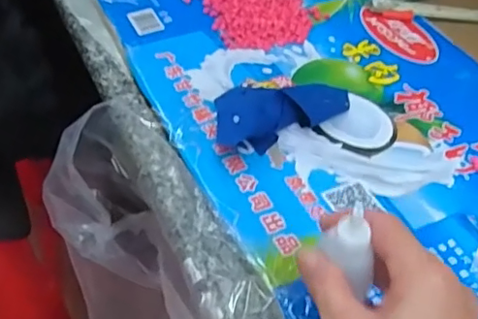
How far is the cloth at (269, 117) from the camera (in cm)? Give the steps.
Endpoints: (215, 110), (348, 105)
Actual size ~ 10.5 cm
Size in the image = sqrt((348 - 215)**2 + (110 - 105)**2) = 133 px
Focal length ~ 560 px
Depth = focal length * actual size / size in the image = 560 * 10.5 / 133 = 44.2 cm
